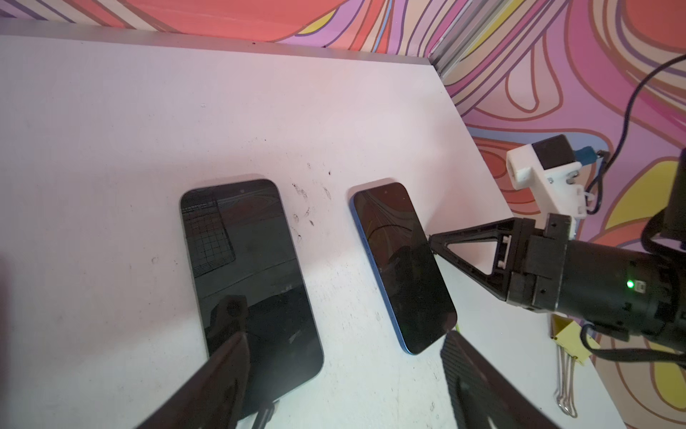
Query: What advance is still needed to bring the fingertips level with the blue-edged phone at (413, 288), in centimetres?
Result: 11.3 cm
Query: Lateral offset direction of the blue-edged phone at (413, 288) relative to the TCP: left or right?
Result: right
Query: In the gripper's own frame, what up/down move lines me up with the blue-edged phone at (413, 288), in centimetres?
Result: down by 7.9 cm
